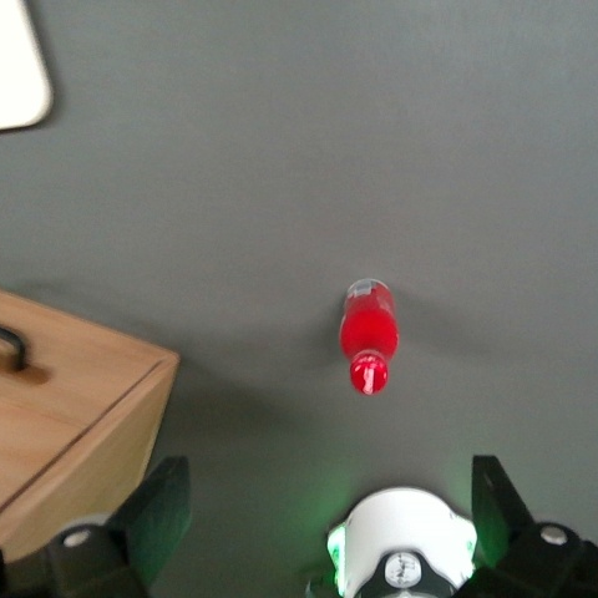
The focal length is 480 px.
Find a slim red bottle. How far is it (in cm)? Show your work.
Position in the image: (368, 330)
Endpoints: (340, 336), (398, 336)
Span in the image = 398 − 340 = 58 px
True span ≈ 4.7 cm
Depth = focal length × true span ÷ span in the image = 480 × 4.7 ÷ 58 = 38.9 cm
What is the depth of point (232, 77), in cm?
45.4
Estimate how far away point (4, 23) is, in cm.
44.0
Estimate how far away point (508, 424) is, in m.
0.562
